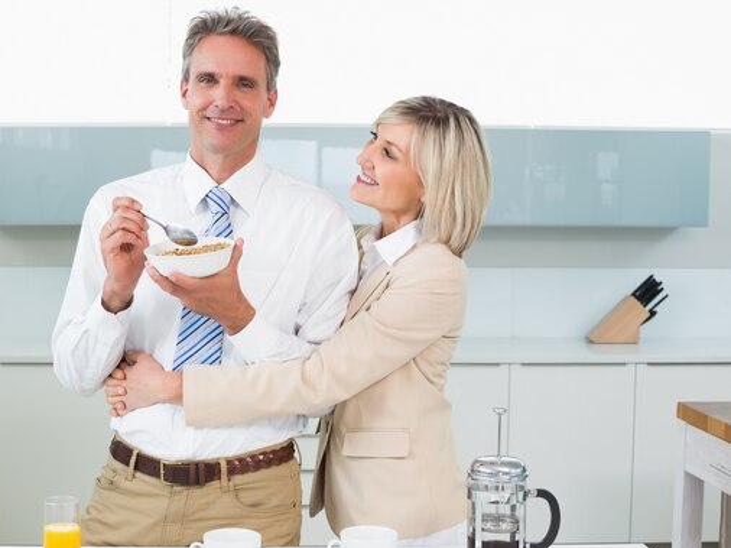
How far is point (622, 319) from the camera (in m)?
4.547
